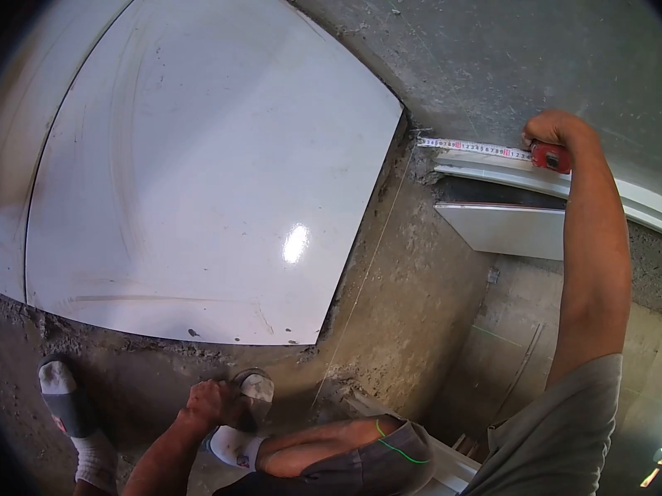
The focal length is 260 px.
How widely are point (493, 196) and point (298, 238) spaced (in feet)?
1.99

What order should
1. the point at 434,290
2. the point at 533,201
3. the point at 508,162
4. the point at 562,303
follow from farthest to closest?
the point at 434,290
the point at 533,201
the point at 508,162
the point at 562,303

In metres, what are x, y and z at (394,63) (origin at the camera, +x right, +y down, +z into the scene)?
(0.096, -0.302, 0.324)

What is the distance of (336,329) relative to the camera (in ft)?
1.81

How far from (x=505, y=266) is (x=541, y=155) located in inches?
54.19

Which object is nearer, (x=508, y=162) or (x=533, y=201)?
(x=508, y=162)

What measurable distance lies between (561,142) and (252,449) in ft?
2.17

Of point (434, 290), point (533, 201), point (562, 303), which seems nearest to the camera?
point (562, 303)

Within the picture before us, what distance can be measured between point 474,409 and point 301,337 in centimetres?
156.4

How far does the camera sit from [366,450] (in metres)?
0.23

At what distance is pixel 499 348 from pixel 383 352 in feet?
3.48

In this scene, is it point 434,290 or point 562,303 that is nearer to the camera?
point 562,303

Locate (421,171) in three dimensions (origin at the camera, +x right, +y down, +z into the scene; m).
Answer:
(0.220, -0.192, 0.583)

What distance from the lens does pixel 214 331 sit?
1.050ft

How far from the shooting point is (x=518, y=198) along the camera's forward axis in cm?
57.6

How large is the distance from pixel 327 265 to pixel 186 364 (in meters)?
0.30

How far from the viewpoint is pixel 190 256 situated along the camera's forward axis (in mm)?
280

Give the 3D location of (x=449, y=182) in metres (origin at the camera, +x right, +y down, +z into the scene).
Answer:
(0.365, -0.207, 0.713)

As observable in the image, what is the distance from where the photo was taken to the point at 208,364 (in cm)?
37.2

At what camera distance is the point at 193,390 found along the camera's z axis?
0.34 metres

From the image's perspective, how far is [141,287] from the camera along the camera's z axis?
0.805ft

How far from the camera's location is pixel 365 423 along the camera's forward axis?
0.893 ft
